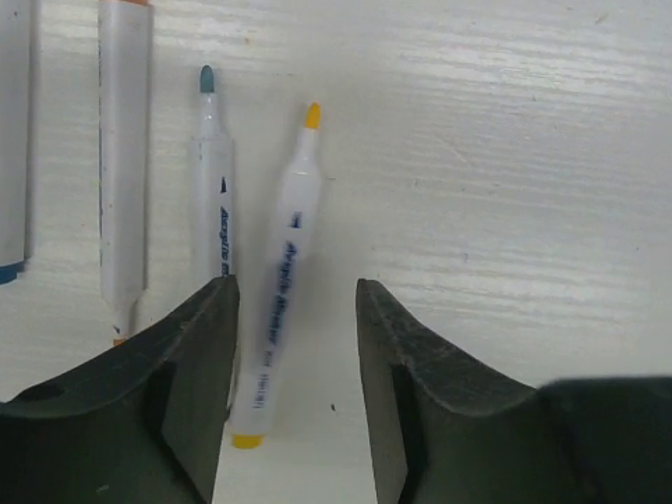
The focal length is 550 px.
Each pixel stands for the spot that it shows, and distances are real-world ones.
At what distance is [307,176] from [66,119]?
0.07m

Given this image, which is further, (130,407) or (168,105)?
(168,105)

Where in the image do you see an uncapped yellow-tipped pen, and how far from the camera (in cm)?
[286,237], 17.0 cm

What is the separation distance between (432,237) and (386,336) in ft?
0.26

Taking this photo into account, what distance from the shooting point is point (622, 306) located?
0.614 ft

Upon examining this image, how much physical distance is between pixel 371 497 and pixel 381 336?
0.12 metres

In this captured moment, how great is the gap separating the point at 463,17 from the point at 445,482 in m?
0.14

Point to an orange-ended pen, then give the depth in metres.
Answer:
[123, 139], 0.152 metres

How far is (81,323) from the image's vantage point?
0.562 ft

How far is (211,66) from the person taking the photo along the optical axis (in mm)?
154

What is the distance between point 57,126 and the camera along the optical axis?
0.15m

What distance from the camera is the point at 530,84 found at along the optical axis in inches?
6.44

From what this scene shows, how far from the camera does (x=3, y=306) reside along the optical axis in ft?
0.55

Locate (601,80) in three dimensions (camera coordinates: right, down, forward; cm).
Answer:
(8.1, -5.2, 16.5)

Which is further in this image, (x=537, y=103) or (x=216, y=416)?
(x=537, y=103)

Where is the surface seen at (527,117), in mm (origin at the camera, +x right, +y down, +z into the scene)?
(58, -41, 166)

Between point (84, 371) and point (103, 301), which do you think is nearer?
point (84, 371)

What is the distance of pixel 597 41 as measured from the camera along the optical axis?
0.531 ft

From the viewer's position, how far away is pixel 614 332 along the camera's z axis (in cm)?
19.0

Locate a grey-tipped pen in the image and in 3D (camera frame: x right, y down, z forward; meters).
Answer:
(211,202), at (-0.037, -0.015, 0.160)

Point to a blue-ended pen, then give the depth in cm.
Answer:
(3, 84), 14.4 cm
